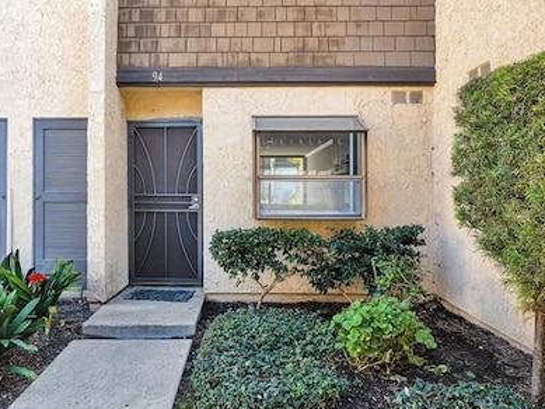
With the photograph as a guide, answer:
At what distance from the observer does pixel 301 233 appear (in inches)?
171

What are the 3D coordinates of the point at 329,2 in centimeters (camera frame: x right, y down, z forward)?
(69, -251, 480)

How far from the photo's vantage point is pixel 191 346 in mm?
3566

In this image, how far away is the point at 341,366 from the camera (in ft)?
10.5

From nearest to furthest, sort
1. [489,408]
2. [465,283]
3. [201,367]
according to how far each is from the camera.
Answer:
[489,408]
[201,367]
[465,283]

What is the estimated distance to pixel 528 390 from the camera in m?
3.02

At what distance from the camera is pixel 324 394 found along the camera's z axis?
107 inches

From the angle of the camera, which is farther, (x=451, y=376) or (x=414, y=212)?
(x=414, y=212)

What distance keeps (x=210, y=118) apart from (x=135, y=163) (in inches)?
47.6

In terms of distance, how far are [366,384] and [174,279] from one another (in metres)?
2.96

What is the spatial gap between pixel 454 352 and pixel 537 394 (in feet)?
2.71

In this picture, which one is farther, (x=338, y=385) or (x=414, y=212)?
(x=414, y=212)

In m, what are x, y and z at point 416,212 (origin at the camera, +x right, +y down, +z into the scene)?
(1.76, 0.08, 5.02)

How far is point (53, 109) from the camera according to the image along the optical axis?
189 inches

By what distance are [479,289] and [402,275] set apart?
919 mm

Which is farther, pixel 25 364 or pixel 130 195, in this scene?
pixel 130 195

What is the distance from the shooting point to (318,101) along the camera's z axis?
487cm

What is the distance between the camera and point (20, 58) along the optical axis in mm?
4708

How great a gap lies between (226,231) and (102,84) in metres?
2.16

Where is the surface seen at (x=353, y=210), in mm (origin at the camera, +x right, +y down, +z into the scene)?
(956, 63, 4807)

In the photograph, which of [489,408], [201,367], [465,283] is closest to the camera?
[489,408]

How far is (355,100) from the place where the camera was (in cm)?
490

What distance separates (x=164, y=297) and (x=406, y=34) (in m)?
4.36
